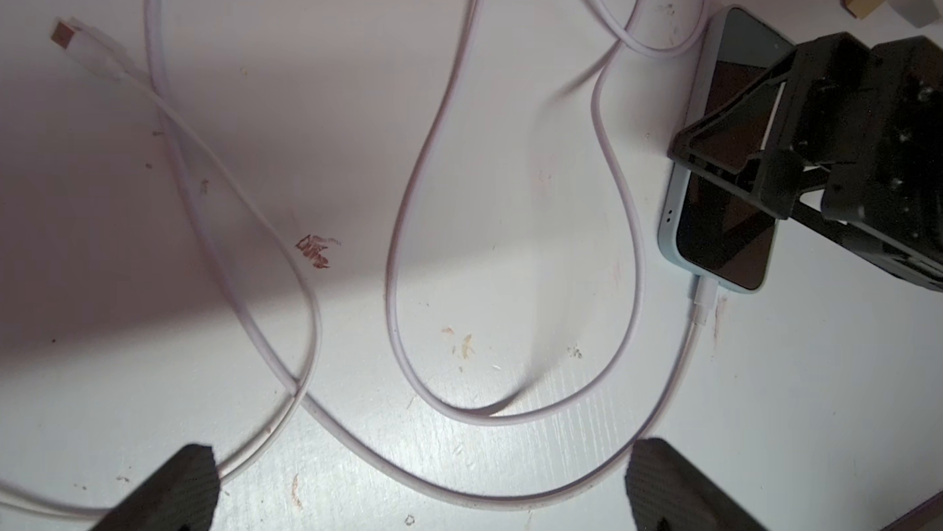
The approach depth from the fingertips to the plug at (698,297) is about 14.4 centimetres.
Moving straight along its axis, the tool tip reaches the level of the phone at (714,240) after 15.2 centimetres.
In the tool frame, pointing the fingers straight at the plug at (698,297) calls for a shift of 15.8 centimetres to the right and 7.0 centimetres down.
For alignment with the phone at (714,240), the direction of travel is right.
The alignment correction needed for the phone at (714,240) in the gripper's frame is 16.3 centimetres to the right and 4.0 centimetres down.
